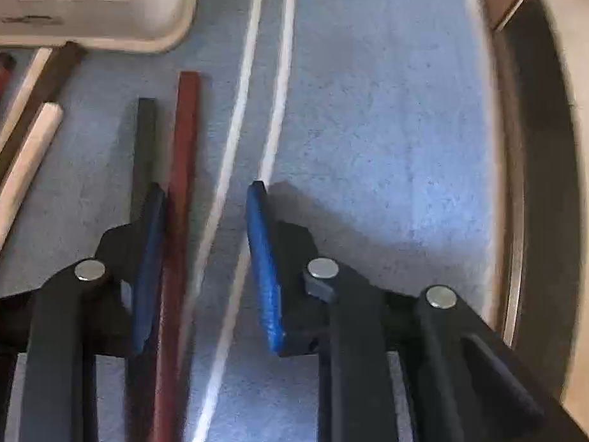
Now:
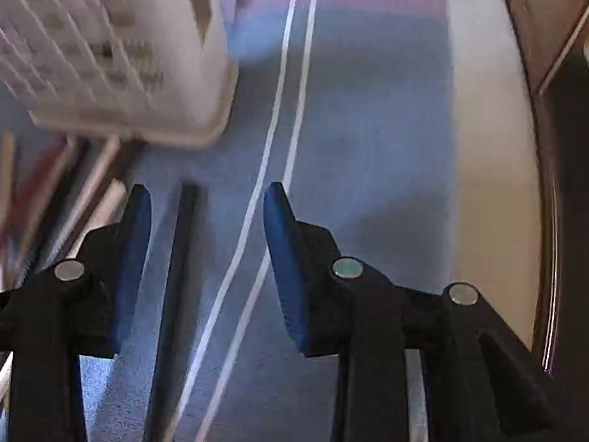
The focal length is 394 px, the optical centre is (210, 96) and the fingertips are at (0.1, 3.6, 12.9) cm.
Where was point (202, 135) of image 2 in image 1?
[161, 37]
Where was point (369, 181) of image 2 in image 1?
[378, 86]
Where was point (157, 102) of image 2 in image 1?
out of view
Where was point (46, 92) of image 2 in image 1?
out of view
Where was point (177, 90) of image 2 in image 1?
out of view
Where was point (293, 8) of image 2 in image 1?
out of view
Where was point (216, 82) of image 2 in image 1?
out of view
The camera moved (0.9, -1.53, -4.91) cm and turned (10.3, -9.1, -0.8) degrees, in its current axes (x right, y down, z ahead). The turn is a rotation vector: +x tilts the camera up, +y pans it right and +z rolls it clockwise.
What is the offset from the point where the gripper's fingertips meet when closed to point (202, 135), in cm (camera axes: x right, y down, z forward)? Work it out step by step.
Match in image 1: (161, 37)
Lens distortion: small
Corrected for the turn = (161, 37) rotated by (-10.3, 9.1, 0.8) degrees = (225, 108)
Disparity in y = 108 − 135 = -27 px
Pixels from centre = 108 − 96 = 12 px
Depth = (focal length × move down − pixels from centre × move ahead) ÷ disparity = (394 × (-1.53) − 12 × (-4.91)) ÷ (-27) = (-602.82 − (-58.92)) ÷ (-27) = -543.9 ÷ (-27) = 20.1 cm
Right of the camera = (x − centre x) × depth ÷ focal length = (202 − 210) × 20.1 ÷ 394 = -0.4 cm
Down from the camera = (y − centre y) × depth ÷ focal length = (135 − 96) × 20.1 ÷ 394 = 2.0 cm
From the fingertips = (right, down, depth) − fingertips = (-0.4, 2.0, 20.1) − (0.1, 3.6, 12.9) = (-0.5, -1.6, 7.2) cm
If I closed now, would that point be between the fingertips? no
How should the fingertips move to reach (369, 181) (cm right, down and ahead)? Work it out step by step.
Match in image 1: (378, 86)
Lens distortion: significant, but it mostly cancels in the depth
Corrected for the turn = (378, 86) rotated by (-10.3, 9.1, 0.8) degrees = (461, 163)
Disparity in x = 461 − 369 = 92 px
Pixels from centre = 461 − 210 = 251 px
Depth = (focal length × move right − pixels from centre × move ahead) ÷ disparity = (394 × 0.9 − 251 × (-4.91)) ÷ 92 = (354.6 − (-1232.41)) ÷ 92 = 1587.01 ÷ 92 = 17.3 cm
Right of the camera ≈ 7.5 cm
Down from the camera ≈ 4.0 cm
From the fingertips = (right, down, depth) − fingertips = (7.5, 4.0, 17.3) − (0.1, 3.6, 12.9) = (7.4, 0.4, 4.4) cm
If I closed now, would that point be between the fingertips? no
